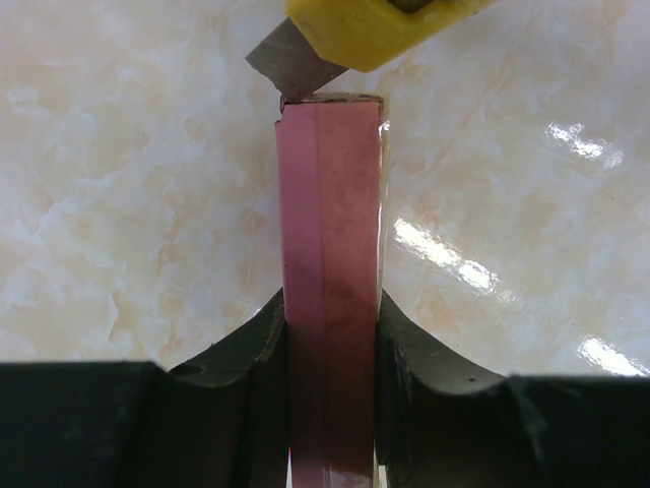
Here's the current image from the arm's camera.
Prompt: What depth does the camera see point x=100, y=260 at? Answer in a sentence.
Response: Looking through the camera, point x=100, y=260 is about 19.1cm away.

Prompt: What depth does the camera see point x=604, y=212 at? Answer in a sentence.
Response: Looking through the camera, point x=604, y=212 is about 17.3cm away.

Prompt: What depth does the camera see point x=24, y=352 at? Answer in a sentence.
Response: Looking through the camera, point x=24, y=352 is about 20.5cm away.

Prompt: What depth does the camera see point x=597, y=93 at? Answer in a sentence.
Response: Looking through the camera, point x=597, y=93 is about 16.2cm away.

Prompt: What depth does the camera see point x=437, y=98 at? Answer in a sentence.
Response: Looking through the camera, point x=437, y=98 is about 16.6cm away.

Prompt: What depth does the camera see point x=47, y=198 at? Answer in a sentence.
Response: Looking through the camera, point x=47, y=198 is about 18.5cm away.

